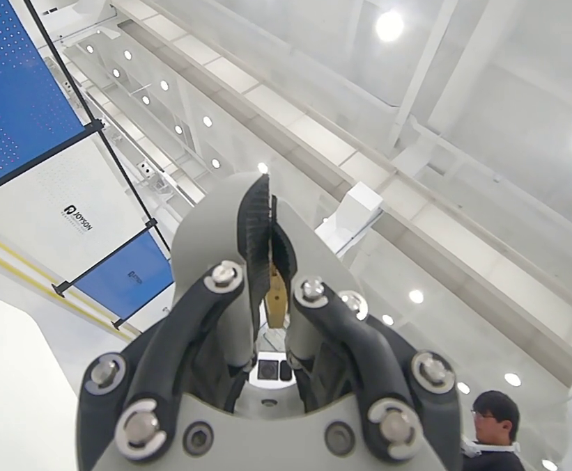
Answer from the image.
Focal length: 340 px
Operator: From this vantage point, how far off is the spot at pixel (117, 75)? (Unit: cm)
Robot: ~858.7 cm
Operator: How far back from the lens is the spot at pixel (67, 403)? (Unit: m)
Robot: ~0.546 m
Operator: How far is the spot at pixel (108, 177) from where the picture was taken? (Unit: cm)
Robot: ~279.4 cm
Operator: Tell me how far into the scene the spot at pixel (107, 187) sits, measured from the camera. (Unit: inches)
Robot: ~112.9 in
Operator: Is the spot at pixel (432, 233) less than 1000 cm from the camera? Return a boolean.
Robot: True
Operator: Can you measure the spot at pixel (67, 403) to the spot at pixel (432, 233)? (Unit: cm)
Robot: ~537.7 cm
